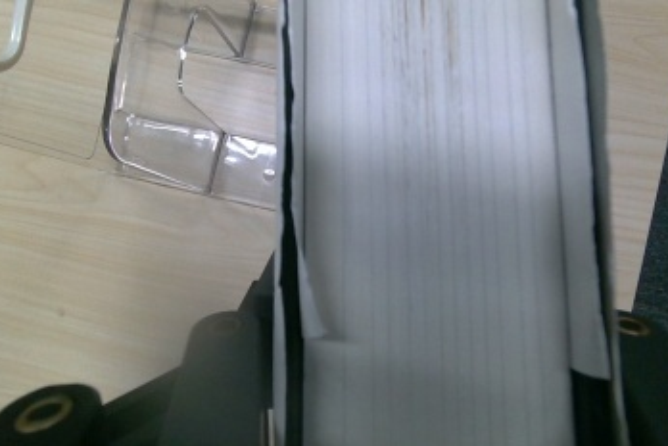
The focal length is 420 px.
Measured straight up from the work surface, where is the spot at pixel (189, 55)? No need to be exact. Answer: ~0mm.
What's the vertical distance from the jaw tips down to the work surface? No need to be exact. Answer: ~183mm.
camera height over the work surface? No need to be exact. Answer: ~296mm.
